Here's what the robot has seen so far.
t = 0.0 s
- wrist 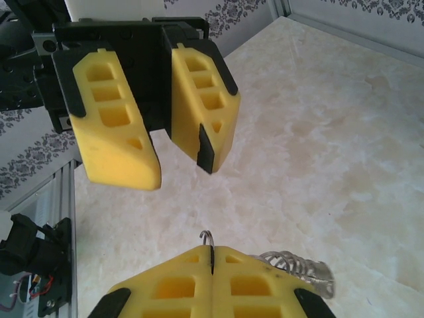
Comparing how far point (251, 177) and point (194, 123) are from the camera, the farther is point (251, 177).
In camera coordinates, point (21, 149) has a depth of 68.2 centimeters.
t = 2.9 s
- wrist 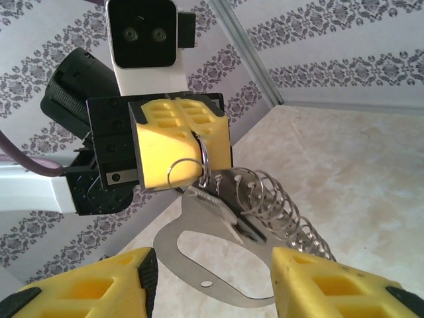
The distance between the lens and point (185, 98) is 17.0 centimeters.
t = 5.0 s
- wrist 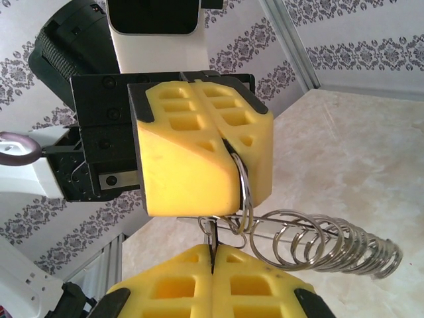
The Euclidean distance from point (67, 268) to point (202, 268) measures 85.9 centimeters.
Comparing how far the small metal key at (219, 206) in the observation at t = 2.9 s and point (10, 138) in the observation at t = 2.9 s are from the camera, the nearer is the small metal key at (219, 206) in the observation at t = 2.9 s.
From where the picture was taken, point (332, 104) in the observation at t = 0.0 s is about 45.0 centimeters away.
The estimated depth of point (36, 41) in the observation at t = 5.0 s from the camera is 18.1 centimeters.
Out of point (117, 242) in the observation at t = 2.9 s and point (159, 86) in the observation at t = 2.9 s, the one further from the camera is point (117, 242) in the observation at t = 2.9 s.
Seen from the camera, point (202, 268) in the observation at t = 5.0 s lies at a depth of 7.4 centimeters.
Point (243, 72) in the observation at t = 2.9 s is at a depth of 81.6 centimeters.
